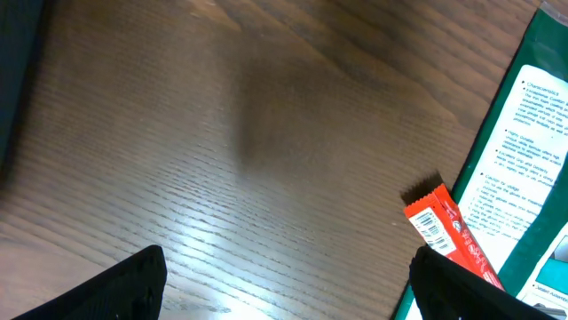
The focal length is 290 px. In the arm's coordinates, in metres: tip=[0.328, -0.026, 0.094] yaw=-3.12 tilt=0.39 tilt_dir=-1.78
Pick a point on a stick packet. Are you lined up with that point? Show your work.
Stick packet: at (448, 236)
Spot straight below the gripper: (271, 198)
Offset right in the picture ≈ 0.116 m
Offset up in the picture ≈ -0.022 m
Picture right, in the arm's axes = (cos(yaw), sin(yaw)) = (cos(-3.12), sin(-3.12)) = (-1.000, -0.022)
Picture up, in the arm's axes = (-sin(yaw), cos(yaw)) = (0.022, -1.000)
Move = offset right · picture right + offset up · picture up = 0.116 · (-1.000, -0.022) + (-0.022) · (0.022, -1.000) = (-0.116, 0.019) m
New position = tip + move = (0.328, -0.026) + (-0.116, 0.019) = (0.212, -0.007) m
Length of the move = √((-0.116)² + 0.019²) = 0.118 m
Lined up (within 0.02 m)? 0.118 ≥ 0.02, so no
